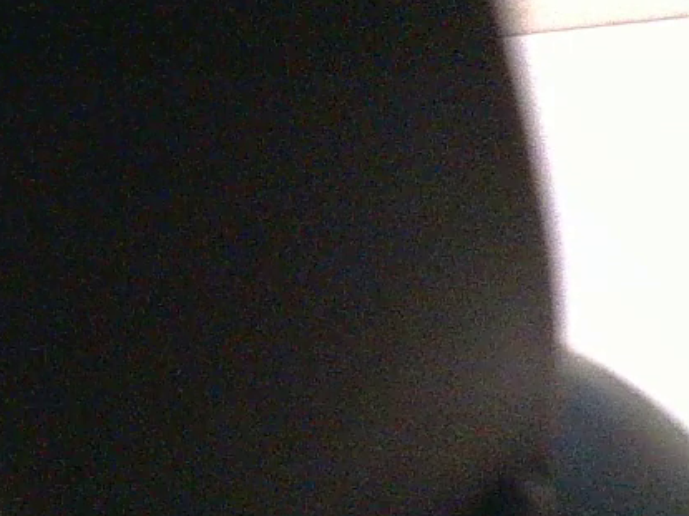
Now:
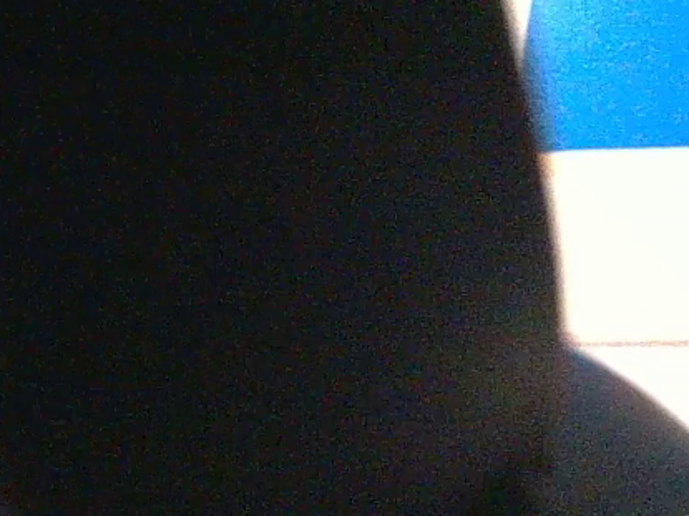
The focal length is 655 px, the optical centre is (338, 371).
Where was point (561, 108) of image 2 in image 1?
out of view
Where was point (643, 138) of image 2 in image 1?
out of view
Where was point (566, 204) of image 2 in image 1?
out of view
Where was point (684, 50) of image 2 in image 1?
out of view
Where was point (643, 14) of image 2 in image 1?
out of view
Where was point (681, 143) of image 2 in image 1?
out of view
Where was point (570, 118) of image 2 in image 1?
out of view
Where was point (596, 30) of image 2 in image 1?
out of view
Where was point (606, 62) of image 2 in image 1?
out of view
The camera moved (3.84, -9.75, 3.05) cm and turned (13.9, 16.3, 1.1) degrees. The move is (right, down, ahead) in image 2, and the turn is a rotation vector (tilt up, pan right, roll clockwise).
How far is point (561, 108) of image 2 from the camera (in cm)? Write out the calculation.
In image 1: out of view, so can't triangulate
Estimated depth ≈ 31.8 cm
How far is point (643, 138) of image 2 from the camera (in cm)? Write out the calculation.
In image 1: out of view, so can't triangulate
Estimated depth ≈ 32.7 cm
